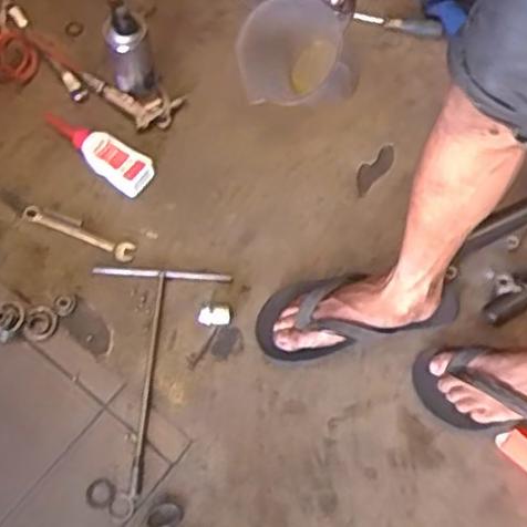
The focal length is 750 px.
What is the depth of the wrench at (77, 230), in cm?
114.8
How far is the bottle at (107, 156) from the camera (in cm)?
118.6
